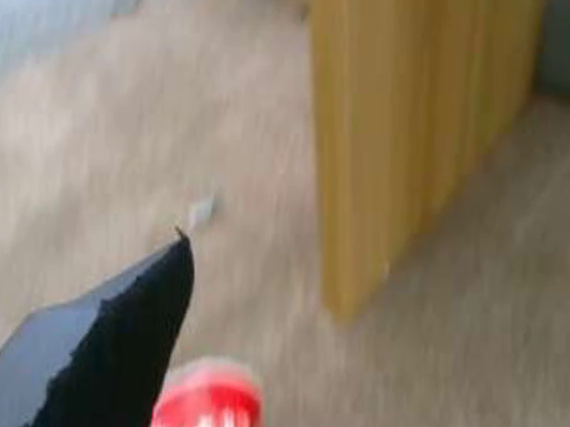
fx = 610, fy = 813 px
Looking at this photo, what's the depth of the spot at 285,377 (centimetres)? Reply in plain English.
Judging by eye, the spot at 285,377 is 49.4 centimetres from the camera.
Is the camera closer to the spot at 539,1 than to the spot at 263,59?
Yes
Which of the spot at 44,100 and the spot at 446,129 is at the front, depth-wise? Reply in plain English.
Looking at the spot at 44,100 and the spot at 446,129, the camera sits closer to the spot at 446,129.
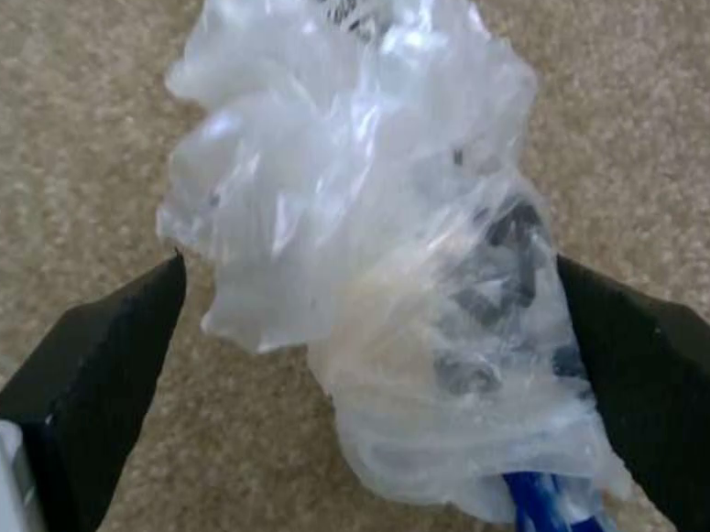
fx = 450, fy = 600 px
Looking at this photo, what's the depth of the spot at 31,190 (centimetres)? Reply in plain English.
Judging by eye, the spot at 31,190 is 12.4 centimetres from the camera.
